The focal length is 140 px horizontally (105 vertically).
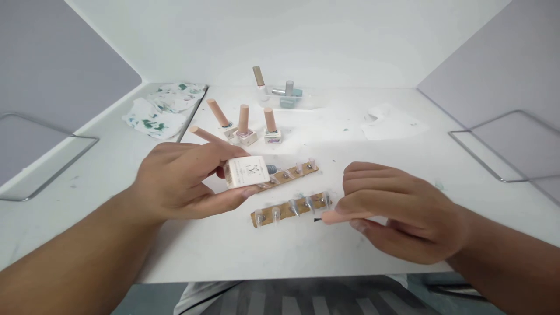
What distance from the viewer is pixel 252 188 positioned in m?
0.106

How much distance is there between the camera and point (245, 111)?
0.645 ft

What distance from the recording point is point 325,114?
0.320 m

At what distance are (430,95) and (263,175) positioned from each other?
0.514 metres

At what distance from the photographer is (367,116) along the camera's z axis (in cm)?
31.8

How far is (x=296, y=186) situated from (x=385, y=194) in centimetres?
13.8

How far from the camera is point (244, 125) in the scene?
0.723 ft

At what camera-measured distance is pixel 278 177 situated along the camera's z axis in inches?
8.50

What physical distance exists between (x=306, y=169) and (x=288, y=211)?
85 mm

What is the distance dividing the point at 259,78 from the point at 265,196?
31.6 cm

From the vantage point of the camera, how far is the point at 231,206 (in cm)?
10.2

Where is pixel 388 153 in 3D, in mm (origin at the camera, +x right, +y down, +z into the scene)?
(198, -9, 259)

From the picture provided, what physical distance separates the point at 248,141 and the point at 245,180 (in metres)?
0.164

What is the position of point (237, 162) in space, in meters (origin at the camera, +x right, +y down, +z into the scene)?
(-0.035, 0.005, 0.106)

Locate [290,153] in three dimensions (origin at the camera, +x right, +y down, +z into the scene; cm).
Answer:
(1.4, -0.7, 25.3)

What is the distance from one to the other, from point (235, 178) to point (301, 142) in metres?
0.193

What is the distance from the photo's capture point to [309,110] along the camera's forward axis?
0.328 metres

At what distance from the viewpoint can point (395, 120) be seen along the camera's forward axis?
1.020 feet
